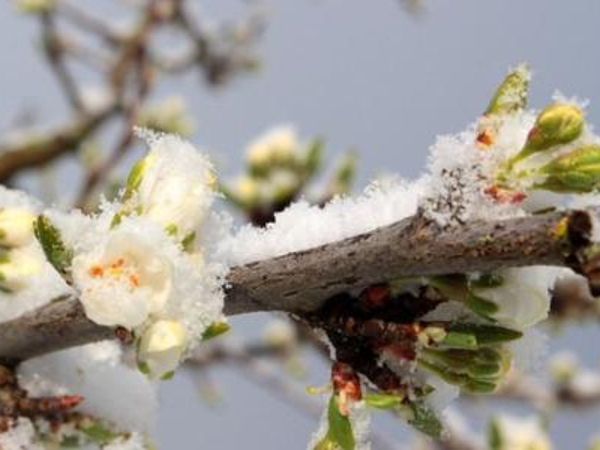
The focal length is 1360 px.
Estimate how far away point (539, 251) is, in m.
0.200
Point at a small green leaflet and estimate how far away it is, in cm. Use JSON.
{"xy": [53, 245], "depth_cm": 21.9}
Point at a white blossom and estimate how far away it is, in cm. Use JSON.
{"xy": [173, 185], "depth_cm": 22.8}
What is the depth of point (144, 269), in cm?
22.1
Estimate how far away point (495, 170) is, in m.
0.220
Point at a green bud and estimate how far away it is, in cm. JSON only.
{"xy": [578, 171], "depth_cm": 22.0}
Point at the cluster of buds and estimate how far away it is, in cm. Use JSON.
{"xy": [561, 155], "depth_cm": 22.2}
